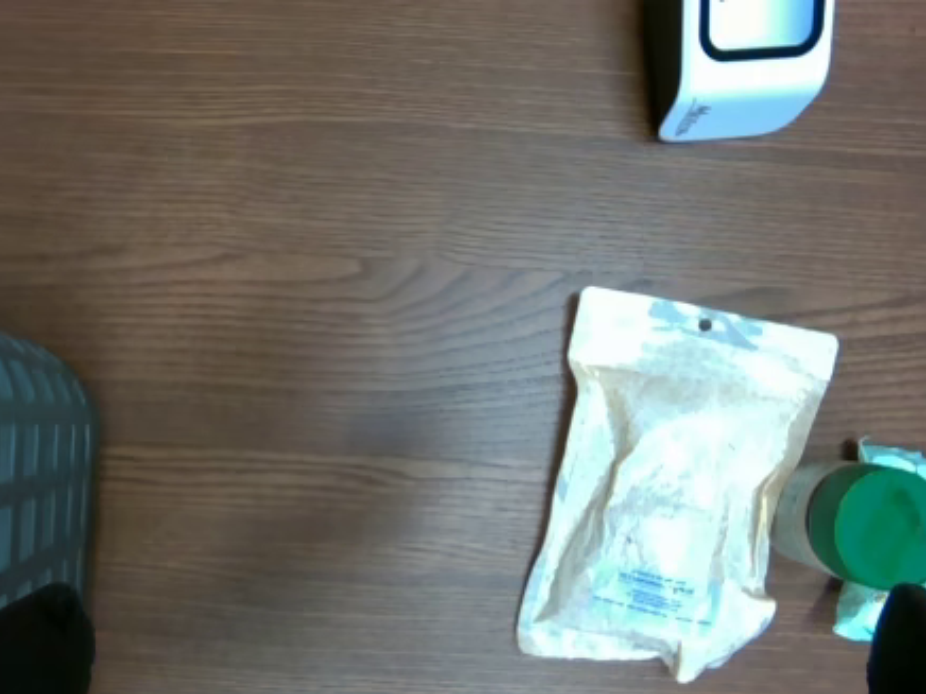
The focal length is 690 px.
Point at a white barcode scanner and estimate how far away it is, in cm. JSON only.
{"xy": [740, 51], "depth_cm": 38.5}
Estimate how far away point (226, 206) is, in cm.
42.8
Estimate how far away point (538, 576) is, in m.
0.426
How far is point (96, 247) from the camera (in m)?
0.421
